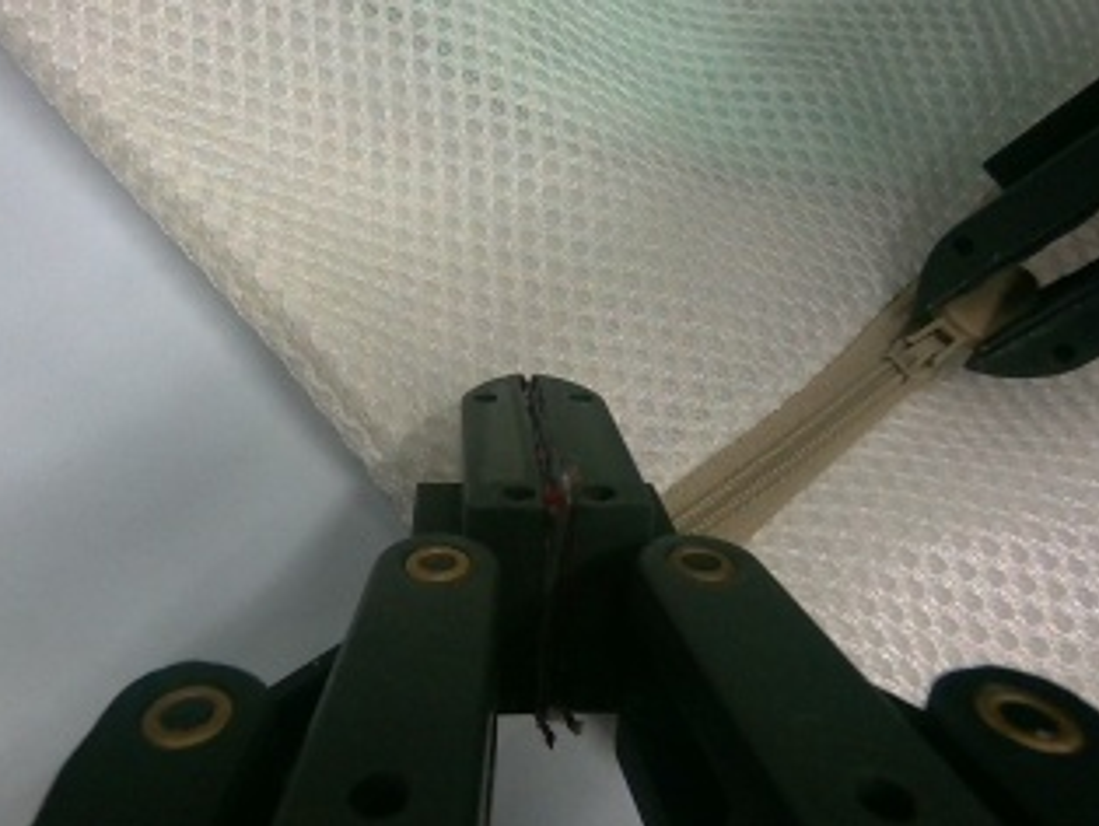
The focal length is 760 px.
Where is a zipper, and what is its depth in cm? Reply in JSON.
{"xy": [764, 463], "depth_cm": 10.7}
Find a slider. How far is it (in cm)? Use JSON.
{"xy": [936, 344], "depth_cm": 12.9}
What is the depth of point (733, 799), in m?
0.05
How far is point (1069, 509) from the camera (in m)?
0.12
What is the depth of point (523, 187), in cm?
13.3
